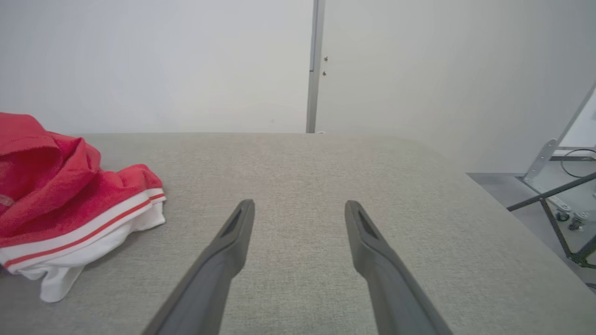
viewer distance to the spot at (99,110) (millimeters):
611
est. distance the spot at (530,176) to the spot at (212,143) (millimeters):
1246
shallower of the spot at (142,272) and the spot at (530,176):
spot at (142,272)
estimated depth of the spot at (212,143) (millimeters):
398
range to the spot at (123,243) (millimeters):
214
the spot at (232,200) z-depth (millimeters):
271
